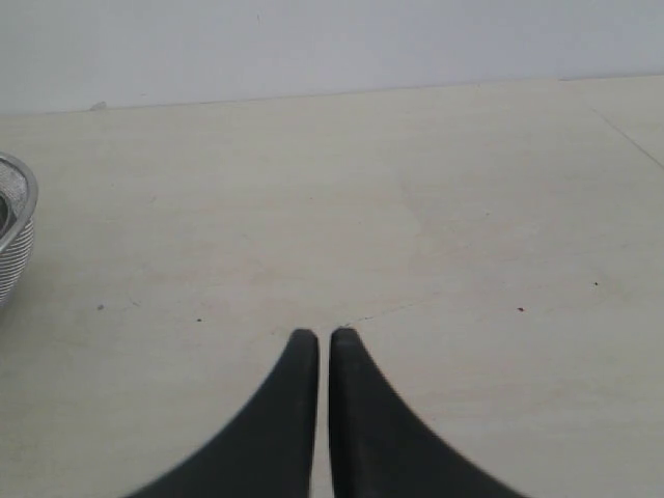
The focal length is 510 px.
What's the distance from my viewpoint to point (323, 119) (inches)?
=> 23.9 in
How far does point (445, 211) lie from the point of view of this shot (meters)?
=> 0.446 m
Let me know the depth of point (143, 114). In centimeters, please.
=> 63.3 cm
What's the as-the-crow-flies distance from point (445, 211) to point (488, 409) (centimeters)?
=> 19.7 cm
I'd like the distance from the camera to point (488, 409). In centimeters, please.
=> 28.7 cm
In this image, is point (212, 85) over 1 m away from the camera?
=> No
